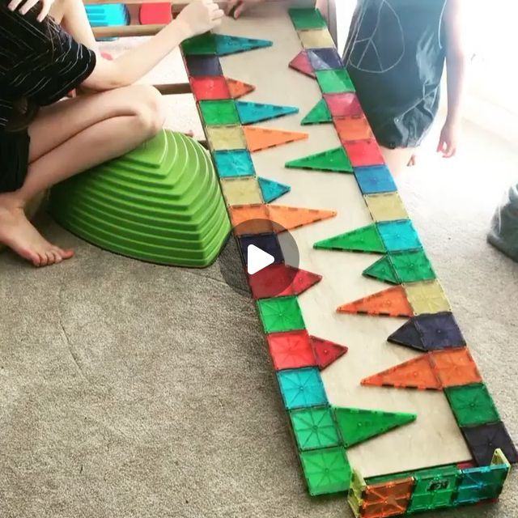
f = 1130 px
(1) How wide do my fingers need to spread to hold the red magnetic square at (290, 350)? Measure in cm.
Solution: 8.0 centimeters
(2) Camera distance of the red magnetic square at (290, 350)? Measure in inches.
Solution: 73.9 inches
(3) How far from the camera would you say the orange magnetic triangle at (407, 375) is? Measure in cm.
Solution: 186.4 centimeters
